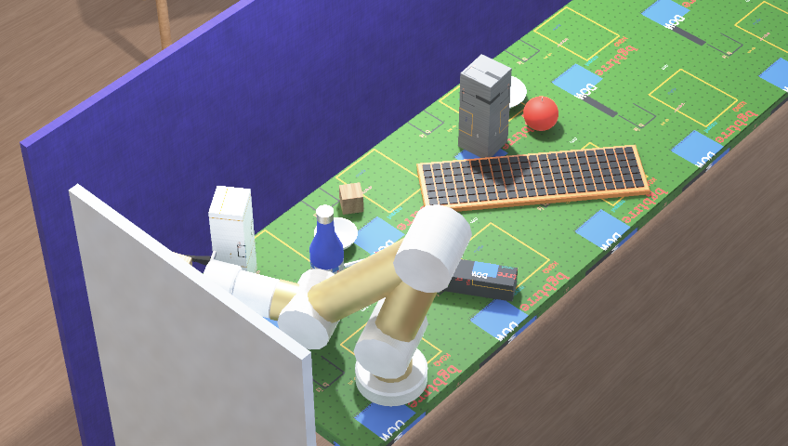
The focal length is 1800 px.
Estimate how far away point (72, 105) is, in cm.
477.6
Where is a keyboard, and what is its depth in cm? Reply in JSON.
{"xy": [533, 178], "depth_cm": 347.0}
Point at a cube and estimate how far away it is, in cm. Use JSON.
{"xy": [351, 198], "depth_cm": 339.7}
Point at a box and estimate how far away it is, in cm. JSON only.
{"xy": [484, 107], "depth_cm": 343.4}
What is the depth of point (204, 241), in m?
3.852
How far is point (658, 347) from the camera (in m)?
4.178
